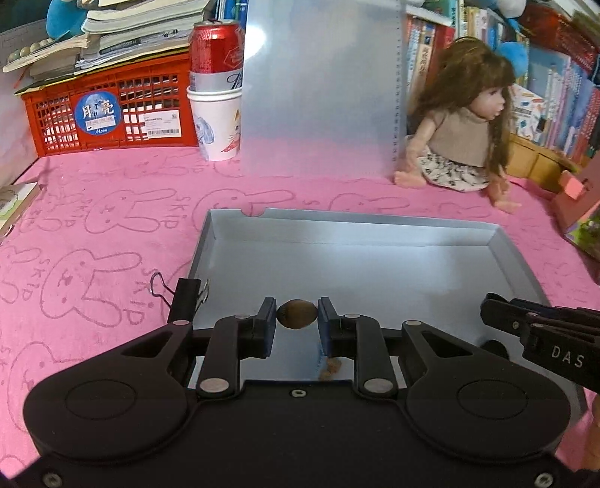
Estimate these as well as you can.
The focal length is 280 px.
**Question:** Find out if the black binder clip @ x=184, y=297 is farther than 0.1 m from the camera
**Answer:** yep

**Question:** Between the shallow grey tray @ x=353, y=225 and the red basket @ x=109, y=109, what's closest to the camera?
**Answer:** the shallow grey tray

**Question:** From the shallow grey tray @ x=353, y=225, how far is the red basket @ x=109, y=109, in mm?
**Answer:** ~413 mm

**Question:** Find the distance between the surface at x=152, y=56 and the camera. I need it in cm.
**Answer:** ~28.2 cm

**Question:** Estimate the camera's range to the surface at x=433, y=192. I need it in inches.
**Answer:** ~13.9 in

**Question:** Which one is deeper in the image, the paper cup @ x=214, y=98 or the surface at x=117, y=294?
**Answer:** the paper cup @ x=214, y=98

